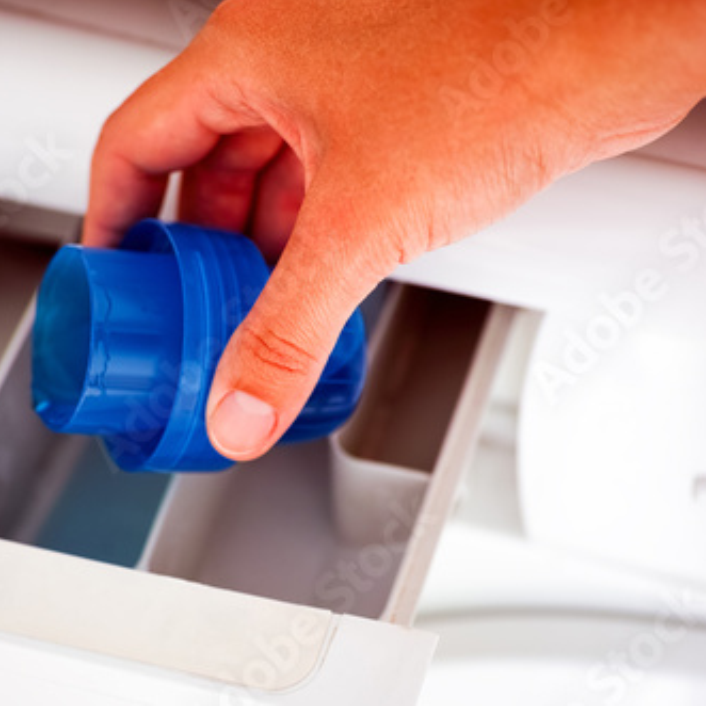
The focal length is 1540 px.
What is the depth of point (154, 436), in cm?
36.1
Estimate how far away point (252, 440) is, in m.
0.336
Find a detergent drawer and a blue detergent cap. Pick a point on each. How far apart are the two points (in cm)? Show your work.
Detergent drawer: at (99, 534), depth ≈ 43.8 cm
Blue detergent cap: at (161, 344), depth ≈ 35.5 cm
Gap in the image plane ≈ 5.8 cm
Depth gap = 43.8 - 35.5 = 8.3 cm
Distance = sqrt(gap in the image plane^2 + depth gap^2) = sqrt(5.8^2 + 8.3^2) = 10.1 cm
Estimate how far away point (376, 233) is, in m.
0.324
